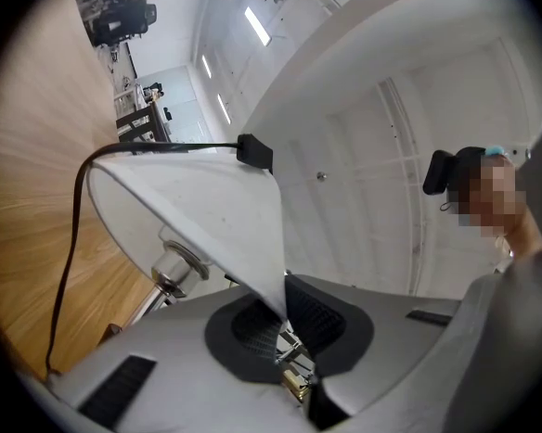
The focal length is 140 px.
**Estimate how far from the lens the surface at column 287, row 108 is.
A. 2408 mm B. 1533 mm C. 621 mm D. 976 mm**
B.

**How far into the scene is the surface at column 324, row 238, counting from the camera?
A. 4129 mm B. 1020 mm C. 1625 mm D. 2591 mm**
A.

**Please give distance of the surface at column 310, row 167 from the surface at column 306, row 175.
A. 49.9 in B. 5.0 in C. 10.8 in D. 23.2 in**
C.

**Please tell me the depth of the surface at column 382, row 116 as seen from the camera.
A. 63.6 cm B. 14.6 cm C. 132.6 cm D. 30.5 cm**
C.

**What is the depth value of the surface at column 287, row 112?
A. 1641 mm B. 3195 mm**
A.

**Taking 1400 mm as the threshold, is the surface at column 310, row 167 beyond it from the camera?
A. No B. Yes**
B.

